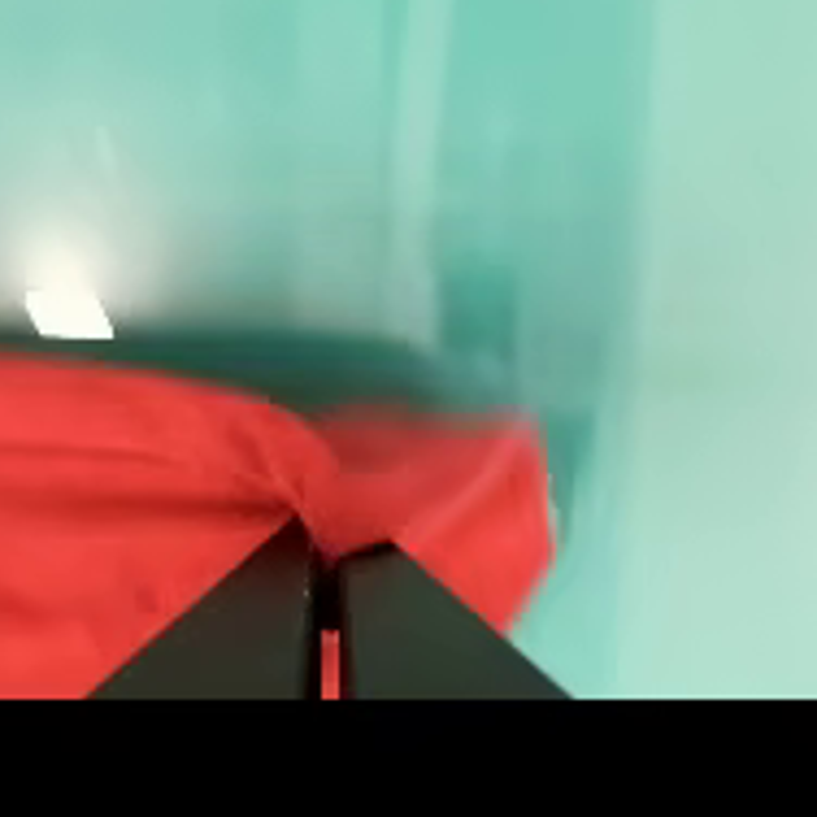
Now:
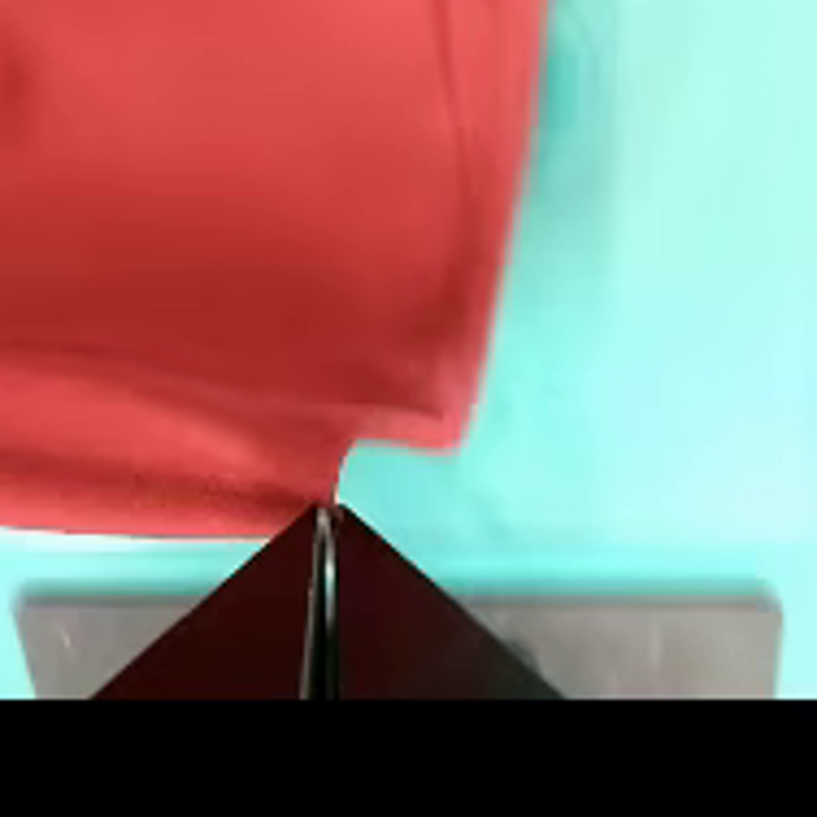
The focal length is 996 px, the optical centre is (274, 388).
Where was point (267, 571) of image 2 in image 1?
on the gripper
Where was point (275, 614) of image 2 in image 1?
on the gripper
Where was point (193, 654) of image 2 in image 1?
on the gripper
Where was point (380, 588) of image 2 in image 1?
on the gripper
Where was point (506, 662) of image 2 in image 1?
on the gripper
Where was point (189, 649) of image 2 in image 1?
on the gripper
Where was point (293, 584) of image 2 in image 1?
on the gripper
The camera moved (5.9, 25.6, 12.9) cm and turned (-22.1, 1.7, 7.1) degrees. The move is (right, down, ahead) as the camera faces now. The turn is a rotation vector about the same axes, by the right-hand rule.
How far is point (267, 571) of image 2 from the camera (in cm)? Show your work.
In image 1: it moves with the camera, so can't triangulate
Depth ≈ 13.9 cm
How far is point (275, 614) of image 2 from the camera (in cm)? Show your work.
In image 1: it moves with the camera, so can't triangulate
Depth ≈ 12.4 cm
